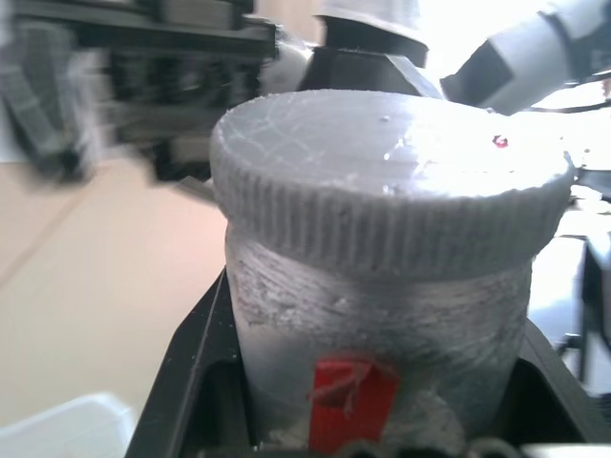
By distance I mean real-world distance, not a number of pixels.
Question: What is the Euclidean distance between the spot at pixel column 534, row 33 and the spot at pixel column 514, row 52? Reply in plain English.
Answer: I'd say 1.5 centimetres.

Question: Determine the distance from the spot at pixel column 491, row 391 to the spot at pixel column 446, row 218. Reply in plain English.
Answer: Roughly 3.4 centimetres in a straight line.

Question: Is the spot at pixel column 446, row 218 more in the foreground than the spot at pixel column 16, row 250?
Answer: yes

